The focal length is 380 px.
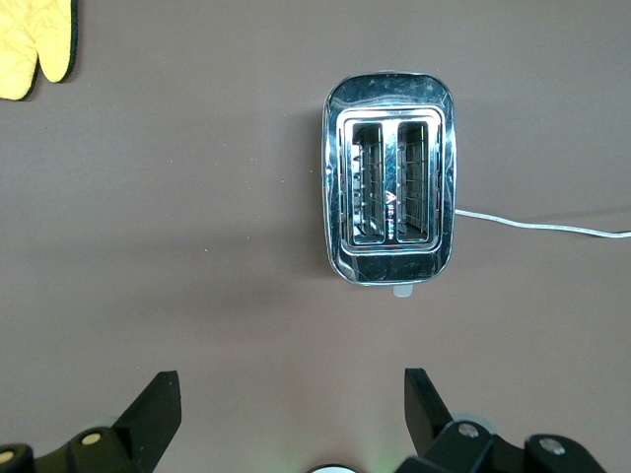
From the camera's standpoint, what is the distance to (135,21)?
0.58 metres

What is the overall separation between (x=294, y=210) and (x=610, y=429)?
0.71m

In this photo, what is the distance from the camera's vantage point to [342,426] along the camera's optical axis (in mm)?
695

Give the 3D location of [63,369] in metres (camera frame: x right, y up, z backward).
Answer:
(-0.451, -0.232, -0.670)

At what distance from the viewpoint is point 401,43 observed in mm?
586

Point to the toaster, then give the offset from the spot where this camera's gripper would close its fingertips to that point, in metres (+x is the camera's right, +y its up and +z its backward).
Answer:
[389, 201], offset (0.096, 0.103, -0.291)

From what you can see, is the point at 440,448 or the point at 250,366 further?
the point at 250,366

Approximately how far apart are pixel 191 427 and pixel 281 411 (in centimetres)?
16.7

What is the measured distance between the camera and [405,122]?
0.43 m

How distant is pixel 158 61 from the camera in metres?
0.59

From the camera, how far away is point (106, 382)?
675 millimetres

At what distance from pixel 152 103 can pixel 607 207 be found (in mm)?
763

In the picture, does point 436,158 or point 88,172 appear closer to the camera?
point 436,158

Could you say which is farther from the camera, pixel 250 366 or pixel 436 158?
pixel 250 366

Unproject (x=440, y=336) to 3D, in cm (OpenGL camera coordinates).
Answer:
(21.4, -17.3, -66.7)

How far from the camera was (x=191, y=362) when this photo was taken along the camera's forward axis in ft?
2.20

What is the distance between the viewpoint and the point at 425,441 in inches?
4.82

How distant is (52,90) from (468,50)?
0.65m
